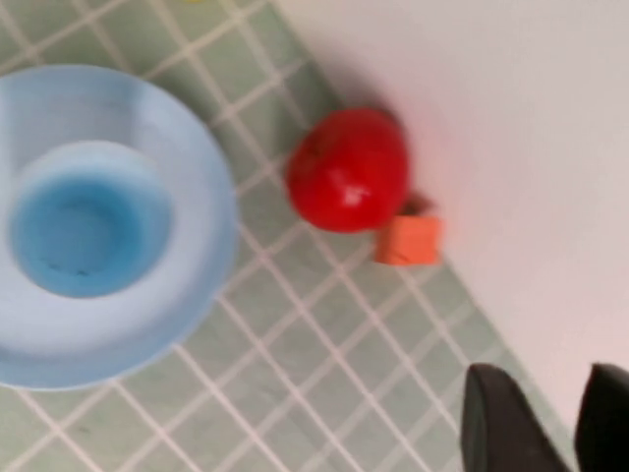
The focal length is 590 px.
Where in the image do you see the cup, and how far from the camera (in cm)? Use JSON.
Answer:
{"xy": [86, 218], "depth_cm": 37.4}

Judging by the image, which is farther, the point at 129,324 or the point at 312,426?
the point at 312,426

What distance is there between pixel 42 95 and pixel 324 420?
0.297 metres

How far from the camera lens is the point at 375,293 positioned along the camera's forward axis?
18.69 inches

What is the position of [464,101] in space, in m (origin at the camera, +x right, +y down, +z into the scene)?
(0.094, -0.085, 0.358)

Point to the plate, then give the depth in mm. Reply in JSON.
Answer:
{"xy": [201, 196], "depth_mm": 404}

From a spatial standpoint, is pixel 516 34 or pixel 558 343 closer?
pixel 516 34

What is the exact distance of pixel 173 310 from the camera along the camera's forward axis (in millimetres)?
396

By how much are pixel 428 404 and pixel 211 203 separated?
0.248 metres

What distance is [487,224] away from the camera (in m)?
0.428

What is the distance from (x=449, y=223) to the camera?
46.5 centimetres

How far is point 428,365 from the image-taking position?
0.496m

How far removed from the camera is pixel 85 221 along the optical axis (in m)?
0.374

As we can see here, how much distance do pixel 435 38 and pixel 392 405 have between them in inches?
11.19

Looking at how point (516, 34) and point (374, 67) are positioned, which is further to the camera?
point (374, 67)

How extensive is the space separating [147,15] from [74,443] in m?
0.283

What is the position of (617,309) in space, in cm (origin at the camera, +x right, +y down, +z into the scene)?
(20.1, 4.3, 38.8)

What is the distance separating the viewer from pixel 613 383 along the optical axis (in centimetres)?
10.6

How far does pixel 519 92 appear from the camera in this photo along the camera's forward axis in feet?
1.047
